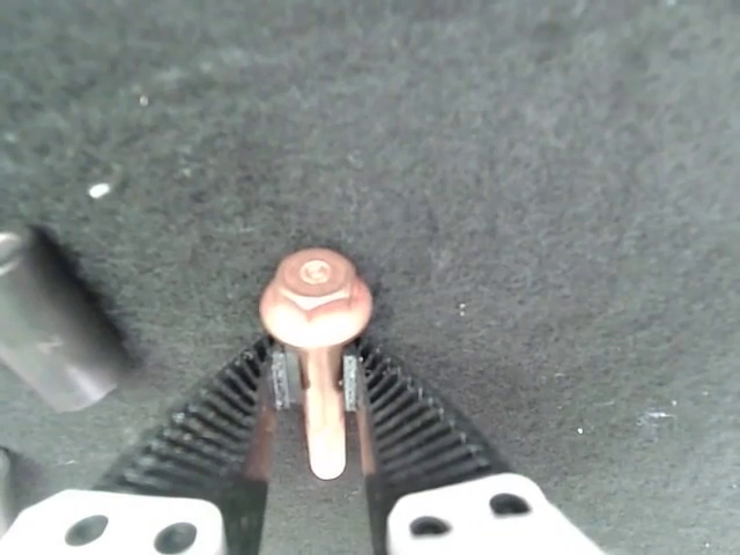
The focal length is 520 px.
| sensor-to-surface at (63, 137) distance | 10.1 centimetres |
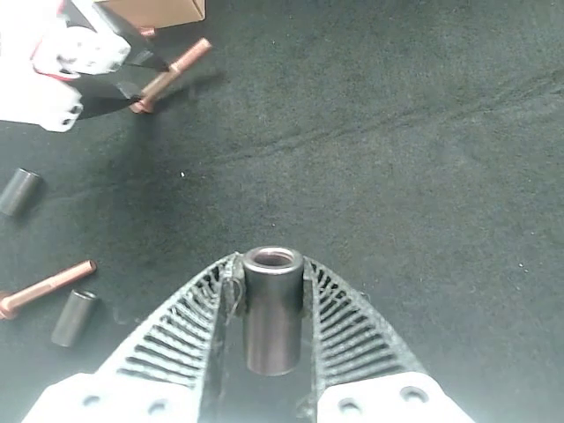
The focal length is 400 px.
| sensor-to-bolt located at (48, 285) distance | 26.7 centimetres |
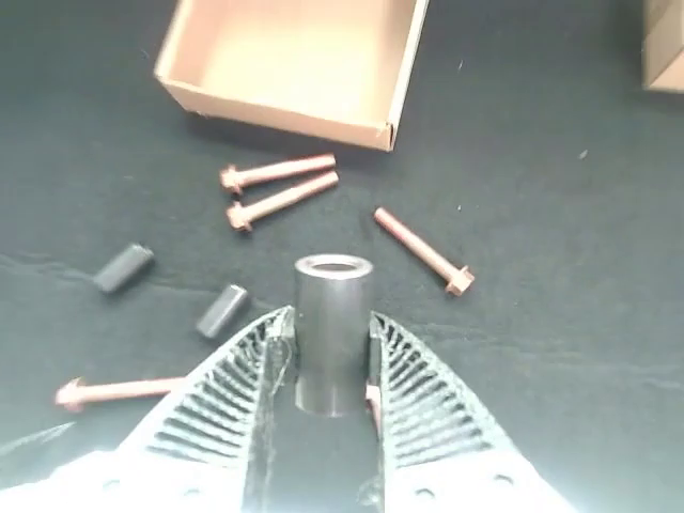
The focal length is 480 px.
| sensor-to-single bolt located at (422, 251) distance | 30.0 centimetres |
